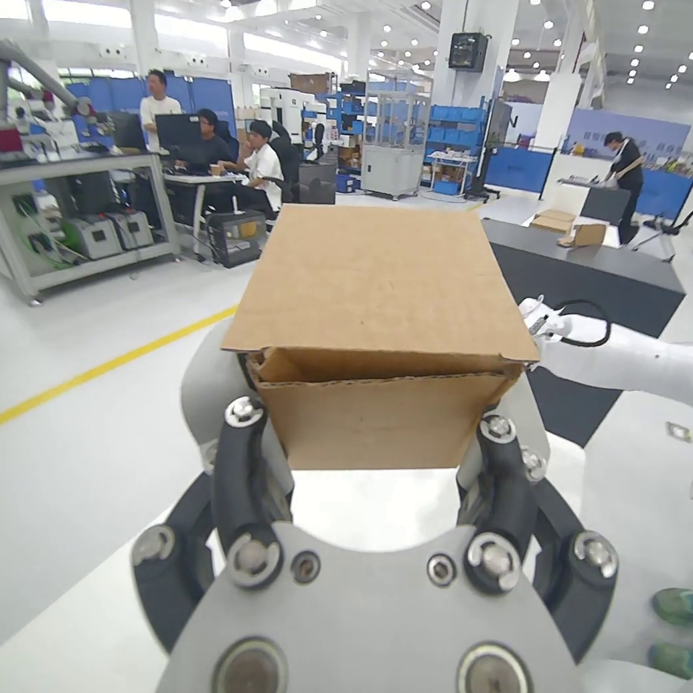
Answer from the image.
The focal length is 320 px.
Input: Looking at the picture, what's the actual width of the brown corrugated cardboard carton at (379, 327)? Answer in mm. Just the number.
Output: 79
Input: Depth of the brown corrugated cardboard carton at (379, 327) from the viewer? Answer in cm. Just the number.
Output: 8.4
